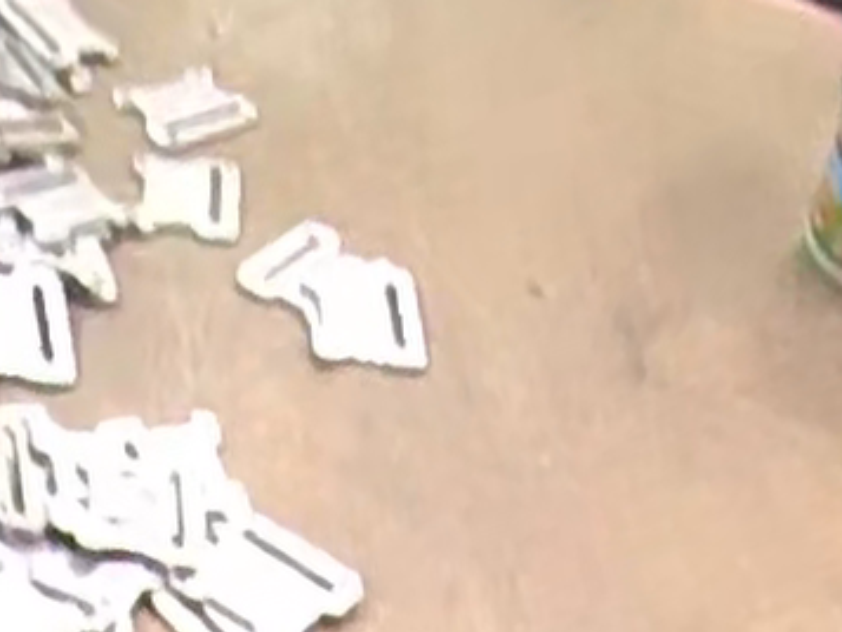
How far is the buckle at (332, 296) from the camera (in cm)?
69.4
